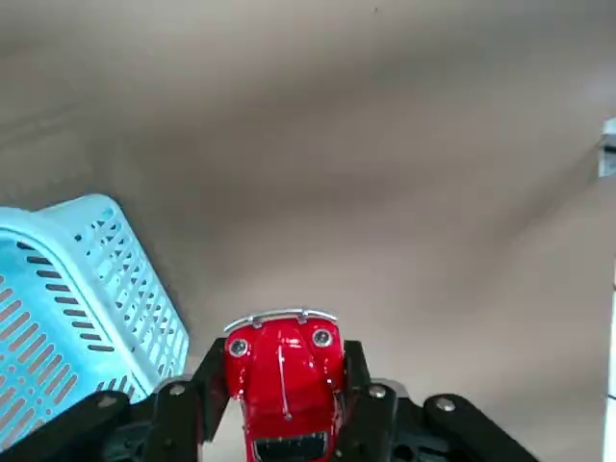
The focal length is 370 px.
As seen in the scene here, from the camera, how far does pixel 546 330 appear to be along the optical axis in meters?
0.586

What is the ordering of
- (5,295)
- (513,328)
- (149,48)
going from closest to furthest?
(149,48) → (5,295) → (513,328)

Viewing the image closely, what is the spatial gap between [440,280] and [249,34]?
401 mm

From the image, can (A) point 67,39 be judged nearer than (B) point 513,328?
Yes

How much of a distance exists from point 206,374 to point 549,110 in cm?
50.6

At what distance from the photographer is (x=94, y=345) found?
0.524 meters

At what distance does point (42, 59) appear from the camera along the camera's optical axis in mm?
391

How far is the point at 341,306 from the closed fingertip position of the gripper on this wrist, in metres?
0.390

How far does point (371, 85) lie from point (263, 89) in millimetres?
123

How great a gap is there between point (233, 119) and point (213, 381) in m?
0.365

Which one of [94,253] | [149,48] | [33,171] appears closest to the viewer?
[94,253]

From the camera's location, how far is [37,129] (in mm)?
417

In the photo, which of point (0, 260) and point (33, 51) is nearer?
point (33, 51)

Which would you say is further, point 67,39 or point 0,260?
point 0,260

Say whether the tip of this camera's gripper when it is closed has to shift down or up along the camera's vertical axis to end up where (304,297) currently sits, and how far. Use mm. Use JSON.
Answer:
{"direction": "down", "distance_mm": 36}

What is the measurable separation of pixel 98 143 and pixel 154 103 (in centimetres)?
8.2

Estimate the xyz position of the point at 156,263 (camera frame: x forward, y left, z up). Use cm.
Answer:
(49.0, 20.2, -3.5)

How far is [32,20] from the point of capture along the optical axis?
0.378 m

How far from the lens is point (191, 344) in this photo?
0.545 meters

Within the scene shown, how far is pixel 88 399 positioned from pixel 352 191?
402mm

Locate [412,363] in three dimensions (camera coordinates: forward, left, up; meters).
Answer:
(0.591, -0.163, -0.202)

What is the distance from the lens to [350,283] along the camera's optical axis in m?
0.525

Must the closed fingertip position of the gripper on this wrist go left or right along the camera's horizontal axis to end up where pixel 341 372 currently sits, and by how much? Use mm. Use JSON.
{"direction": "right", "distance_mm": 20}

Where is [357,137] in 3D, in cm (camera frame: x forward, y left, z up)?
(44.8, -5.7, 11.9)

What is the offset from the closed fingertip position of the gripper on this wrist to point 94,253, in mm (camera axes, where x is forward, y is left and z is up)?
(211, 204, 34)

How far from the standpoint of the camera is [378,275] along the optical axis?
0.524 m

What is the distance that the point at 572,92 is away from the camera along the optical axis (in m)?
0.446
